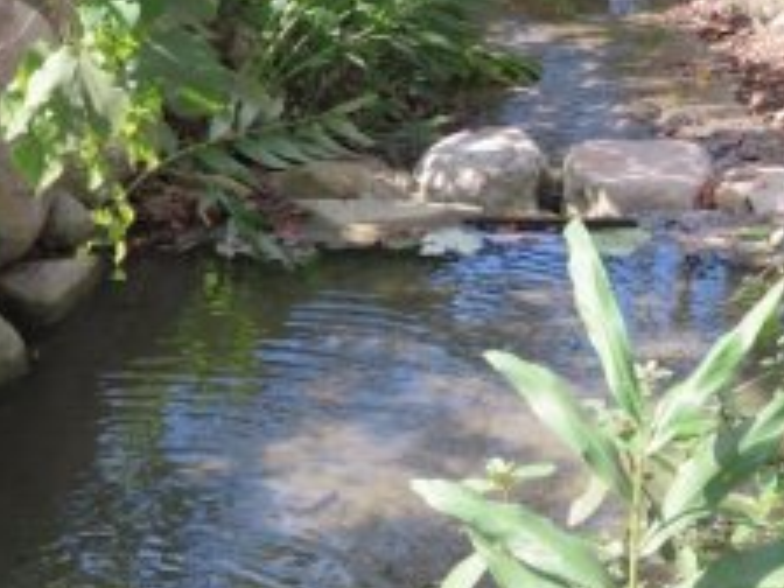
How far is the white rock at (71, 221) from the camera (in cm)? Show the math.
Edge pixels: (63, 188), (63, 254)
Physical size ≈ 19.5 cm
Size in pixels = 254 − 188 = 66 px
Focal length ≈ 1530 px
Depth = focal length × physical size / size in pixels = 1530 × 19.5 / 66 = 452.0 cm
